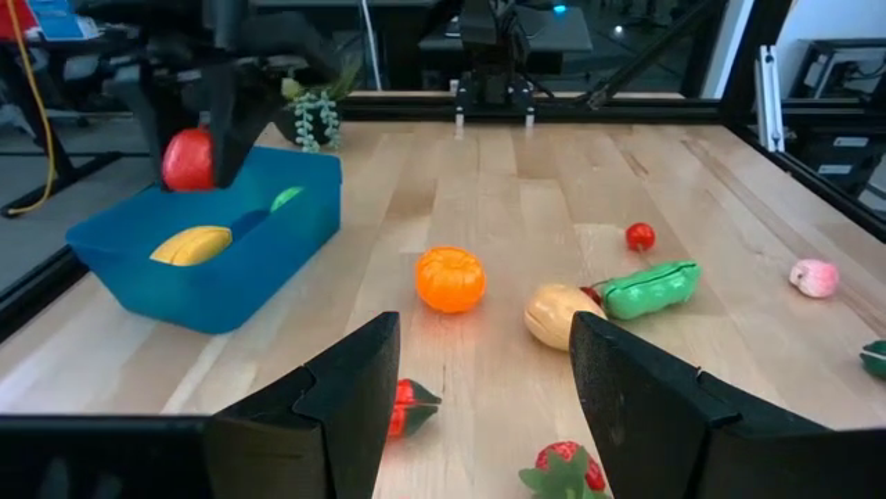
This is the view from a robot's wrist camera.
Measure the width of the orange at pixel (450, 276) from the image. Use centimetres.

Approximately 5.0 centimetres.

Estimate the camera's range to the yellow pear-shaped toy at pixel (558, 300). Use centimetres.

Approximately 29.3 centimetres.

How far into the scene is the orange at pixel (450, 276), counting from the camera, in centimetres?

Approximately 31.5 centimetres.

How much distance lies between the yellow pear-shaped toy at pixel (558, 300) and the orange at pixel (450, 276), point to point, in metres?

Approximately 0.075 metres.

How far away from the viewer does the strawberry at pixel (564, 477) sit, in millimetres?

Approximately 205 millimetres.

